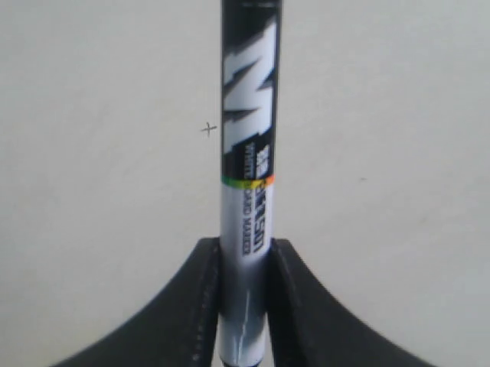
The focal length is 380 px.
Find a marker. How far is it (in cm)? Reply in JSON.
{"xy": [250, 23], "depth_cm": 8.3}
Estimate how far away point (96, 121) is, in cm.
23.1
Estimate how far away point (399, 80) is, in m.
0.231
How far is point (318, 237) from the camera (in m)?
0.253
